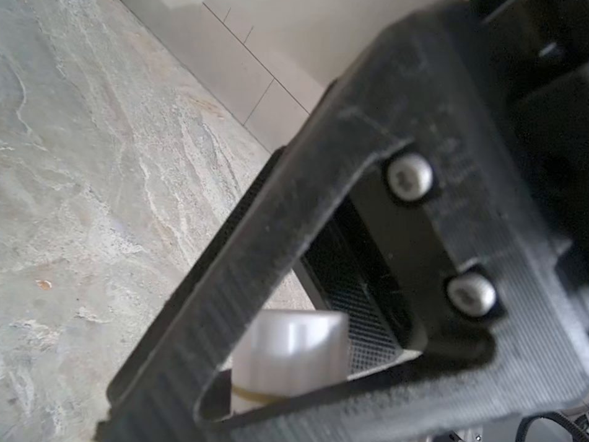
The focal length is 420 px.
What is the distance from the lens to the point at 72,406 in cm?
28.6

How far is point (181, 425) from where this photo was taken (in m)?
0.064

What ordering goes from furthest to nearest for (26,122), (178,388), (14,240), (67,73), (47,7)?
(47,7)
(67,73)
(26,122)
(14,240)
(178,388)

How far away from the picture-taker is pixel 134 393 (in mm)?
63

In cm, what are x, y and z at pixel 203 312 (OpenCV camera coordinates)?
(-1.5, 1.4, 6.5)

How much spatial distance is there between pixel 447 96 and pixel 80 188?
39.1 cm

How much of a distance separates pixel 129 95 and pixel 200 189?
13.3 cm

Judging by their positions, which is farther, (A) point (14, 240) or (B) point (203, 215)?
(B) point (203, 215)

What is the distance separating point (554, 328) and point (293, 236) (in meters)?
0.047

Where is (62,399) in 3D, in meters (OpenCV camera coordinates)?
(-0.171, 0.123, 0.286)

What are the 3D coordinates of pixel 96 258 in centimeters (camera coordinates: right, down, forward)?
(-17.7, 3.2, 35.9)

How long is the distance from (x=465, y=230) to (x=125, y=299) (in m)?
0.342

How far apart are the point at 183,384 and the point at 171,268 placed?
1.155 feet

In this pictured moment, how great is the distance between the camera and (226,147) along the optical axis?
54.3 centimetres

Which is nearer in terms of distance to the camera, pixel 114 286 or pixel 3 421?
pixel 3 421

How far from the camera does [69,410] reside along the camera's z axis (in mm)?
284

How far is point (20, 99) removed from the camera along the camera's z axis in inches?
15.68

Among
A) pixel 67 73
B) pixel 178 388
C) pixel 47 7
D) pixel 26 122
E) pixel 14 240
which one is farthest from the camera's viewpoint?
pixel 47 7

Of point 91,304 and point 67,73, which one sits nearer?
point 91,304

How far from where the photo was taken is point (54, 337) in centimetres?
30.5

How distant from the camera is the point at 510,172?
0.072 m

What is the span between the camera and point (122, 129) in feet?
1.493

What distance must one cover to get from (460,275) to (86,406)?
31.2 centimetres
